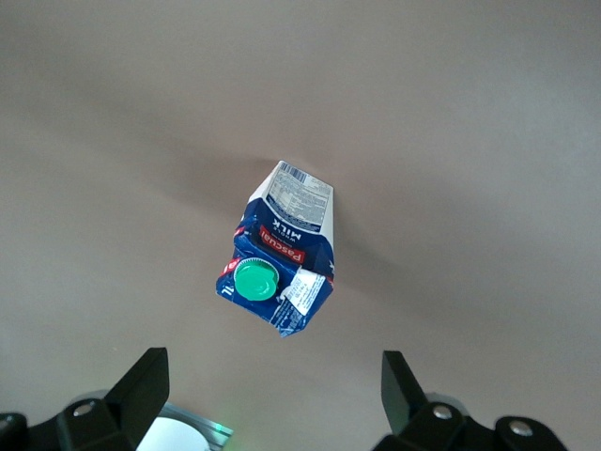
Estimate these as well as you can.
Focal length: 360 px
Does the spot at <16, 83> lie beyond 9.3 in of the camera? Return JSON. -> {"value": true}
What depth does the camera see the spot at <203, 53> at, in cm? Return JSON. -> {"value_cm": 38}
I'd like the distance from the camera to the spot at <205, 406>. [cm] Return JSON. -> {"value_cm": 62}
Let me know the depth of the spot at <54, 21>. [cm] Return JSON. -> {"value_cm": 38}
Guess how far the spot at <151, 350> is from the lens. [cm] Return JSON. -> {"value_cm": 14}
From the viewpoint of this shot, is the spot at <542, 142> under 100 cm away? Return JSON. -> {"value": true}
